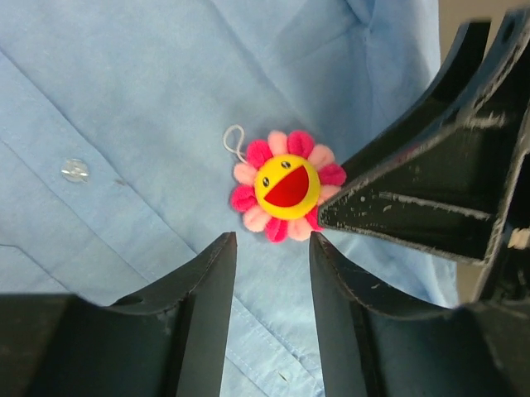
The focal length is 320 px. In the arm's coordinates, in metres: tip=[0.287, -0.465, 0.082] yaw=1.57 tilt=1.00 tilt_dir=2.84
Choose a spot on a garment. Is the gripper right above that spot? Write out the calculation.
Garment: pixel (131, 87)
Going straight down, the gripper lands at: (233, 234)
Gap right in the picture: about -0.061 m
Gap up in the picture: about 0.084 m
Picture right, in the arm's axes = (cos(yaw), sin(yaw)) = (cos(1.57), sin(1.57)) = (0.001, 1.000)
Picture up, in the arm's axes = (-sin(yaw), cos(yaw)) = (-1.000, 0.001)
Move = gap right * picture right + gap up * picture up = -0.061 * (0.001, 1.000) + 0.084 * (-1.000, 0.001) = (-0.084, -0.061) m
New position = tip + move = (0.287, -0.465) + (-0.084, -0.061) = (0.203, -0.526) m
Length of the move = sqrt((-0.084)^2 + (-0.061)^2) = 0.104 m
Lined up (within 0.02 m)? 0.104 >= 0.02, so no
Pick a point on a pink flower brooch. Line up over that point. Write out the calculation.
Pink flower brooch: pixel (290, 174)
Going straight down, the gripper lands at: (233, 234)
Gap right in the picture: about 0.031 m
Gap up in the picture: about 0.037 m
Picture right, in the arm's axes = (cos(yaw), sin(yaw)) = (cos(1.57), sin(1.57)) = (0.001, 1.000)
Picture up, in the arm's axes = (-sin(yaw), cos(yaw)) = (-1.000, 0.001)
Move = gap right * picture right + gap up * picture up = 0.031 * (0.001, 1.000) + 0.037 * (-1.000, 0.001) = (-0.037, 0.031) m
New position = tip + move = (0.287, -0.465) + (-0.037, 0.031) = (0.250, -0.434) m
Length of the move = sqrt((-0.037)^2 + 0.031^2) = 0.048 m
Lined up before moving (within 0.02 m)? 0.048 >= 0.02, so no
